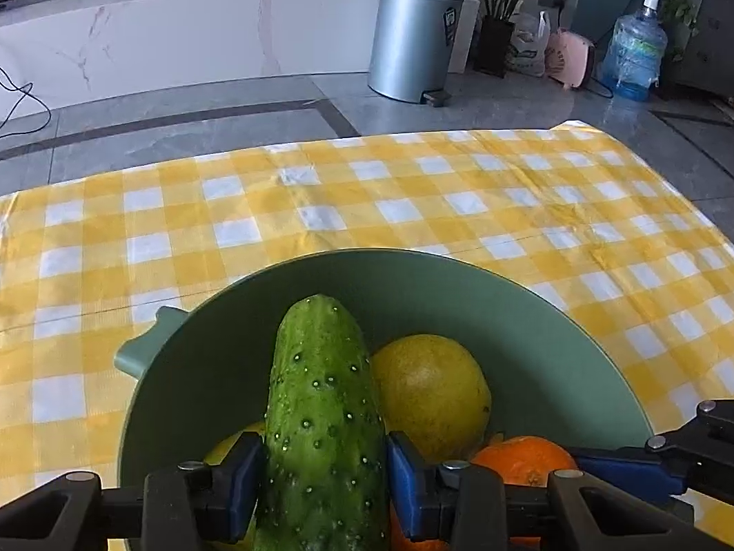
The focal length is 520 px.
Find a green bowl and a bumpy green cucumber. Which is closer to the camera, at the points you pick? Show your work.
Green bowl: pixel (201, 363), depth ≈ 18.6 cm
Bumpy green cucumber: pixel (320, 516), depth ≈ 11.0 cm
Compare the depths: 11.0 < 18.6
Closer to the camera: bumpy green cucumber
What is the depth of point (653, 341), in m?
0.312
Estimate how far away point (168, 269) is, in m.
0.312
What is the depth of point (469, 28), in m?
1.538
